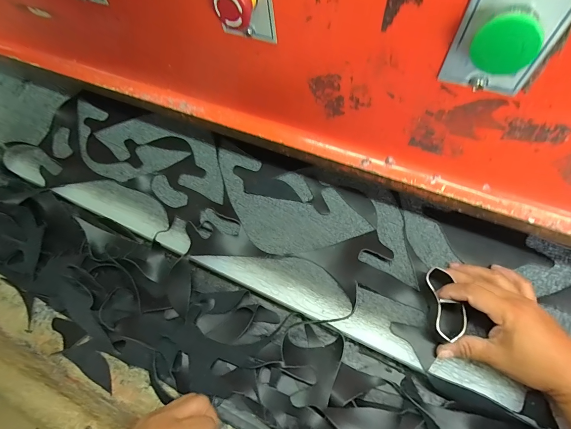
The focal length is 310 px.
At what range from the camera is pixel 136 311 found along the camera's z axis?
0.411m

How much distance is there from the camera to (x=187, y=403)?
0.317 meters

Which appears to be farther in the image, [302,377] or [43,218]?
[43,218]

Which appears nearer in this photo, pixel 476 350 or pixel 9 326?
pixel 476 350

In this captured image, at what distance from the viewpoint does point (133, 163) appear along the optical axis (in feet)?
1.627

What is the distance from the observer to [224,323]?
411mm

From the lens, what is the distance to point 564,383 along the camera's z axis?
0.882 feet

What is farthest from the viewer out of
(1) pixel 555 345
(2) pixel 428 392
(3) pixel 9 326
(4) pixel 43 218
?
(4) pixel 43 218

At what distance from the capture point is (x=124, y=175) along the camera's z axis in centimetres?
48.4

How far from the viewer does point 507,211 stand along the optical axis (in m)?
0.338

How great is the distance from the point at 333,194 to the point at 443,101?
0.637 ft

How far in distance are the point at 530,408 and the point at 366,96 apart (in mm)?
352

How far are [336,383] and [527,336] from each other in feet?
0.651

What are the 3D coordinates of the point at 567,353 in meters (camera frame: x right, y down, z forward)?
(0.250, 0.124, 0.274)

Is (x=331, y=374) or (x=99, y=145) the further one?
(x=99, y=145)

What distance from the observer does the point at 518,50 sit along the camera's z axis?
197 millimetres

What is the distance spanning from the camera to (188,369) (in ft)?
1.236

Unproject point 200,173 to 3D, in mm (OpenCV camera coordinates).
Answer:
(-132, -64, 477)

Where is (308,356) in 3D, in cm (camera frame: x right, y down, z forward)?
(2.8, 17.5, 38.0)

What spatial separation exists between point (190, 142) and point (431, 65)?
1.202ft

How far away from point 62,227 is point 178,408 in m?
0.340

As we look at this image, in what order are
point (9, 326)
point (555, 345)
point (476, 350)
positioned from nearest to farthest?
1. point (555, 345)
2. point (476, 350)
3. point (9, 326)

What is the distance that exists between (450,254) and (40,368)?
1.726 ft
